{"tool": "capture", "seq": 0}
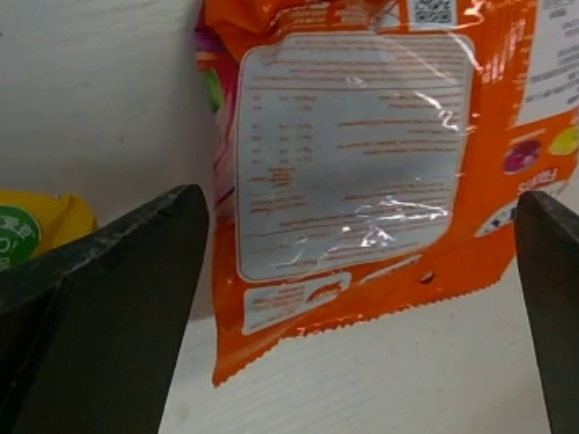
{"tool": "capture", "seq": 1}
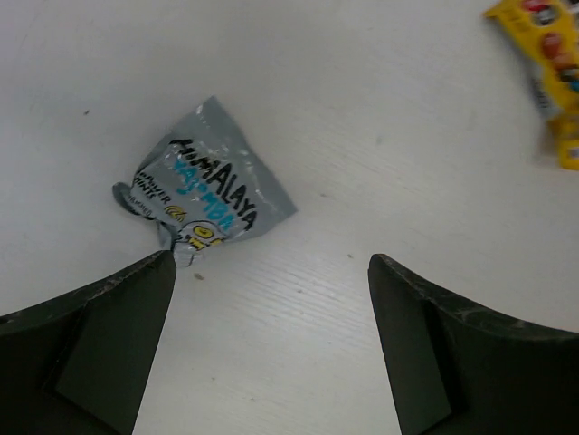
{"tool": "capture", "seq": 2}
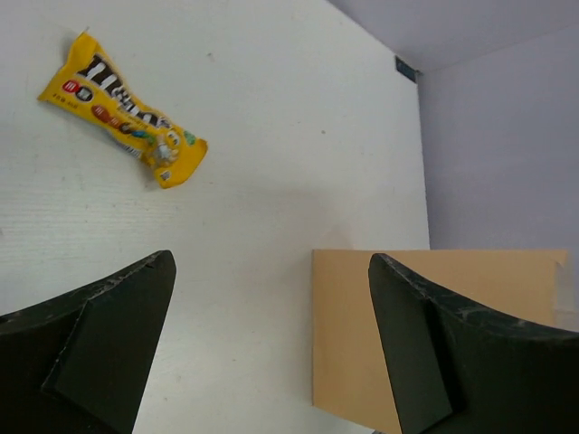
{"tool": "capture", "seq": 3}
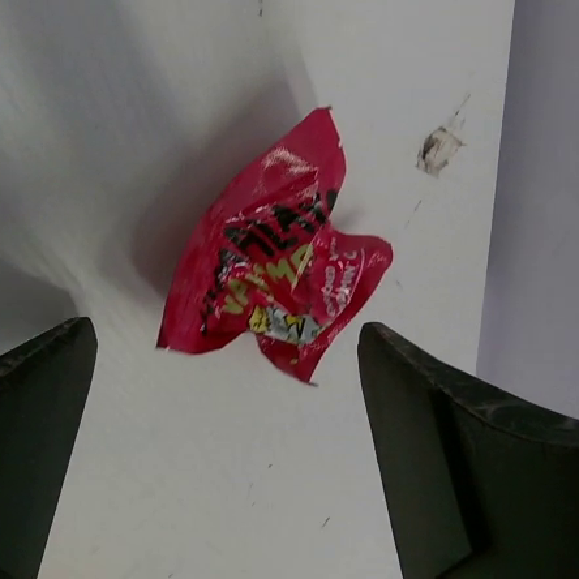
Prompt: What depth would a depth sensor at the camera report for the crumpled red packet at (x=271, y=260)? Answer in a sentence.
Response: The scene depth at the crumpled red packet at (x=271, y=260) is 16.5 centimetres.

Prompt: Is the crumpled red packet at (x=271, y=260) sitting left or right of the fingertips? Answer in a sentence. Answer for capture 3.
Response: To reach the crumpled red packet at (x=271, y=260), the hand has to go right.

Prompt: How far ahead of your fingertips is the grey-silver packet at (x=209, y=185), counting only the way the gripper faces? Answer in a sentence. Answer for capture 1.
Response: In the gripper's forward direction, the gap from the tips to the grey-silver packet at (x=209, y=185) measures 7.9 centimetres.

